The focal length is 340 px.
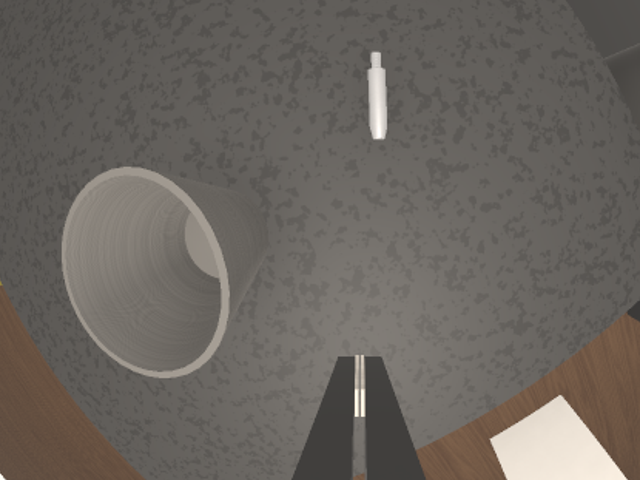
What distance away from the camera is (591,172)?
0.17 meters

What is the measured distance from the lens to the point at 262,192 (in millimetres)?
199

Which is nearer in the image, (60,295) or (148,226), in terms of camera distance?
(148,226)

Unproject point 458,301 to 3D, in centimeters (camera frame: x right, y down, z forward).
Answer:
(8.4, 3.8, 19.6)

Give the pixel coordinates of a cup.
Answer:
(159, 266)

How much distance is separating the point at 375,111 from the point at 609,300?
0.21 m

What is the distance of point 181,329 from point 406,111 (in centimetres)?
16.4

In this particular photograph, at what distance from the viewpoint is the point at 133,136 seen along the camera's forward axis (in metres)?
0.20

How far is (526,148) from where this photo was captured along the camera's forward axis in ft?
0.57

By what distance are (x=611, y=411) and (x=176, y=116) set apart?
180.9 centimetres

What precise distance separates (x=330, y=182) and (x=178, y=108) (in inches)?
4.32

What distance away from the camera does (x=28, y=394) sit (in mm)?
1428

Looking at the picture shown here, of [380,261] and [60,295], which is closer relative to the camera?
[380,261]

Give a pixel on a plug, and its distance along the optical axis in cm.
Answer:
[377,98], 17.2 cm

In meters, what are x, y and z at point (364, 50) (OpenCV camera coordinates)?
(0.024, -0.109, 0.177)

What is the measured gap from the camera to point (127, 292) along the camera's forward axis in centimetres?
15.2

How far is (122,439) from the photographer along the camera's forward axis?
260 mm

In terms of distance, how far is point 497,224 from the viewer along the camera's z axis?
0.605 feet

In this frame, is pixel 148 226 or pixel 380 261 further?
pixel 380 261
